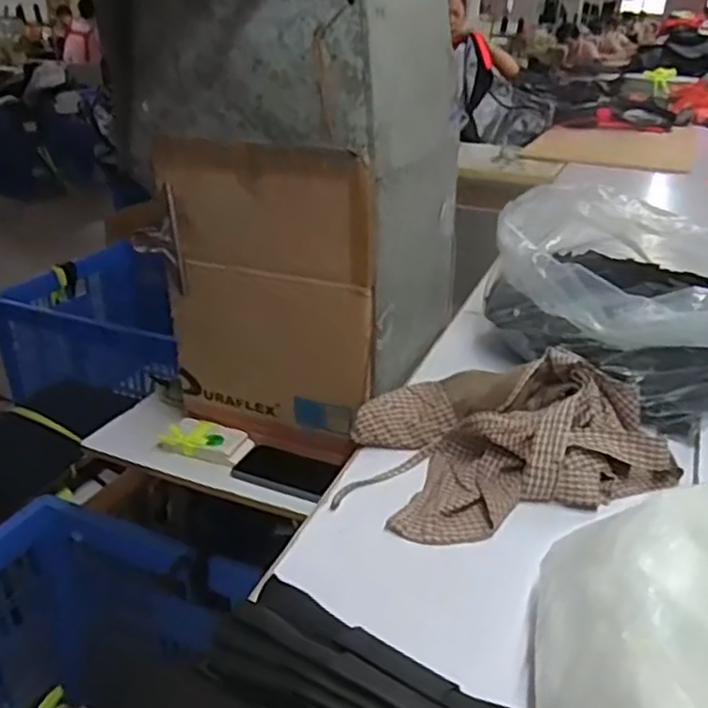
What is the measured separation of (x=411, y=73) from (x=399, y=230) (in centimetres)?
18.9

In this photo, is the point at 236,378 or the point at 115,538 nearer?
the point at 236,378

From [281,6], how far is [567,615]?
0.673 meters

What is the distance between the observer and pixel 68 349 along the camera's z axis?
6.126ft

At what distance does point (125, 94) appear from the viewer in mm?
864

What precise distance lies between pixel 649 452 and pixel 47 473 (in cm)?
106.7

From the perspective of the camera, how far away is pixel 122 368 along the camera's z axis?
1981 mm

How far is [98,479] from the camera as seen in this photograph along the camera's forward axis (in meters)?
1.531

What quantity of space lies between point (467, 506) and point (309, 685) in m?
0.295

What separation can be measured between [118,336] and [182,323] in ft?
3.328

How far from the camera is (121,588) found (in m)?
1.127

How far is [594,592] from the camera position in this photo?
0.531 meters

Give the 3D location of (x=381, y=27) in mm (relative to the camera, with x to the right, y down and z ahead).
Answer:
(30, -357, 773)

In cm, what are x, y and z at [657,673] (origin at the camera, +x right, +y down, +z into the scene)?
(18.8, 19.8, 43.6)

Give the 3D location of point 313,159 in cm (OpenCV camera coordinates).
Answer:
(-4.6, -22.4, 81.2)

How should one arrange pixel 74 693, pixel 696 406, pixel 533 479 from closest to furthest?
pixel 533 479, pixel 696 406, pixel 74 693

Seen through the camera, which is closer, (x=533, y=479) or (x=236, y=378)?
(x=533, y=479)

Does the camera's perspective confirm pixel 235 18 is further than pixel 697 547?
Yes

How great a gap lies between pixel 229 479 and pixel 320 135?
0.477 m

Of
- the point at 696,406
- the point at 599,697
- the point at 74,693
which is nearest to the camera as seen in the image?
the point at 599,697

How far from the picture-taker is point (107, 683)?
42.95 inches

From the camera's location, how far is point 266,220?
2.843ft

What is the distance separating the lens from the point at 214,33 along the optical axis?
0.809 meters
